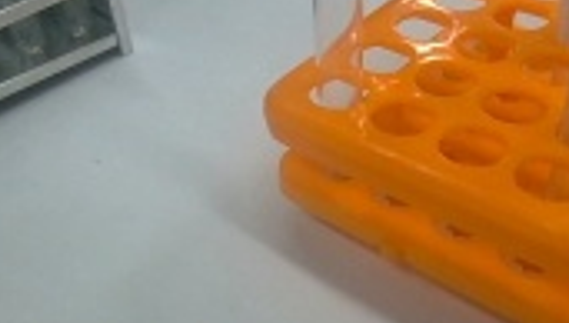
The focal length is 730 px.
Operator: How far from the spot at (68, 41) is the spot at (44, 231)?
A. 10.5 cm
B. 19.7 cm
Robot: A.
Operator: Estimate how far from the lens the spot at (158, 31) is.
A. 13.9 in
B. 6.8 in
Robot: A.
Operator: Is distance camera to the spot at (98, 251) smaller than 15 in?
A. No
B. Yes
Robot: B.
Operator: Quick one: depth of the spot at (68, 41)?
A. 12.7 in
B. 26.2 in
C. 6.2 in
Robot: A.
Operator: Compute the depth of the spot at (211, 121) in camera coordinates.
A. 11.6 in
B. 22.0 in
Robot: A.
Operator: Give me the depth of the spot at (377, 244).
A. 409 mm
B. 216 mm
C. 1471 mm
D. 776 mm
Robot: B.
